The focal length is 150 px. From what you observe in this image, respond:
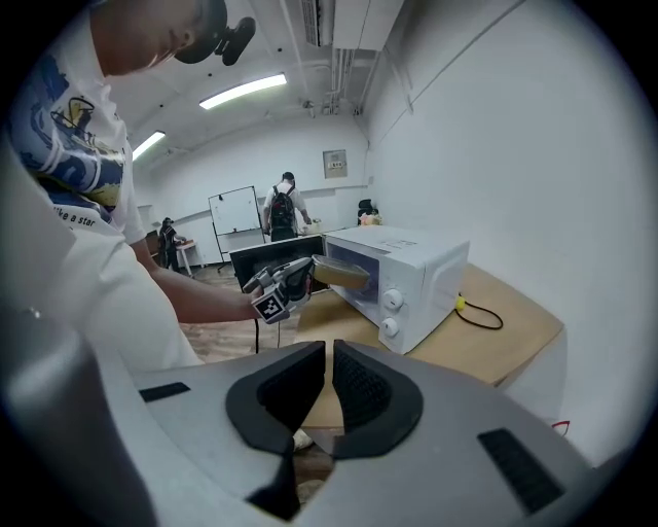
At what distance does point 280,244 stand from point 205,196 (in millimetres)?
3781

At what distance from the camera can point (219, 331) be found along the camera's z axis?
1.409m

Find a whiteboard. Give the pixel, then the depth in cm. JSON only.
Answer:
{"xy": [235, 216], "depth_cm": 291.6}

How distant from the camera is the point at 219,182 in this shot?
2.748 meters

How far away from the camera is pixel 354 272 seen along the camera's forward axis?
413mm

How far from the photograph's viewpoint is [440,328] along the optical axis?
0.395m

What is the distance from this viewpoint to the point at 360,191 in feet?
9.647

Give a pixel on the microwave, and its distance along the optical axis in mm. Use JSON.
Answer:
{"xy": [406, 273], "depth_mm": 263}

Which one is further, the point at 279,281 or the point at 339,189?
the point at 339,189

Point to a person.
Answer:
(282, 211)

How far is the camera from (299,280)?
15.33 inches

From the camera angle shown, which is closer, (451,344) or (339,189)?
(451,344)

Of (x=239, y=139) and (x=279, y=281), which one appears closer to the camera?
(x=279, y=281)

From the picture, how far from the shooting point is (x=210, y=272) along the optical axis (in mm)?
3116

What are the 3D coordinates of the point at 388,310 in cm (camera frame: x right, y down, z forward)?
(12.9, 10.3, 32.5)

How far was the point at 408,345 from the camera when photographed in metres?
0.320

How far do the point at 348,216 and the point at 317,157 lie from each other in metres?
1.321

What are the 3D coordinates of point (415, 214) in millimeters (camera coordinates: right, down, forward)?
(906, -519, 1479)

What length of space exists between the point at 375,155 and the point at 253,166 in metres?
2.374

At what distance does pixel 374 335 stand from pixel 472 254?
3.040 feet
